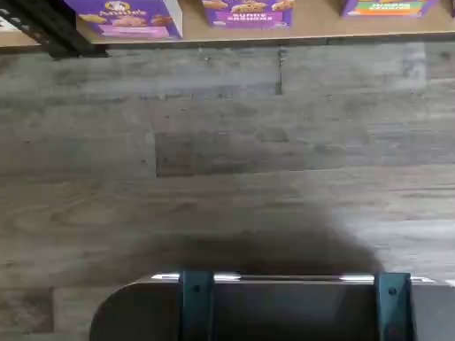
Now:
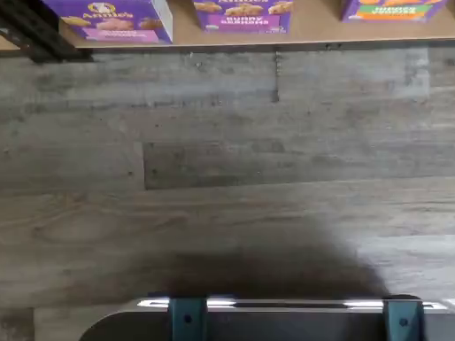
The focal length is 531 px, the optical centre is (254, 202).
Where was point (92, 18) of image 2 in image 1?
[108, 15]
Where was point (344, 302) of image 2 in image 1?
[340, 277]
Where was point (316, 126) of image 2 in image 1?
[318, 116]
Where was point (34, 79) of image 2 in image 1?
[53, 73]
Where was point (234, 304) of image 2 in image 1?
[238, 278]
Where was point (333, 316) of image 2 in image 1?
[328, 288]
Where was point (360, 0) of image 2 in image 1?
out of view
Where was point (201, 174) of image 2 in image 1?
[209, 163]
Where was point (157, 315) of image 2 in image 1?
[168, 286]
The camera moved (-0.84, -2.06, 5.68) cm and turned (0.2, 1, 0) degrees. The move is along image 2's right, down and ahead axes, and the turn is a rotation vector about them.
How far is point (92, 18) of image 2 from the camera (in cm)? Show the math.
Match in image 1: (108, 15)
Lens distortion: small
Corrected for the turn = (108, 15) rotated by (-0.2, -1, 0) degrees = (98, 16)
Disparity in x = 98 - 92 = 6 px, too small to triangulate
Depth by eye ≈ 73.5 cm
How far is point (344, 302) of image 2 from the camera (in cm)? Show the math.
Match in image 1: (340, 277)
Lens distortion: small
Corrected for the turn = (340, 277) rotated by (-0.2, -1, 0) degrees = (331, 279)
Disparity in y = 279 - 302 = -23 px
Pixels from centre = 279 - 202 = 77 px
Depth = (focal length × move down - pixels from centre × move ahead) / disparity = (531 × (-2.06) - 77 × 5.68) / (-23) = (-1093.86 - 437.36) / (-23) = -1531.22 / (-23) = 66.6 cm
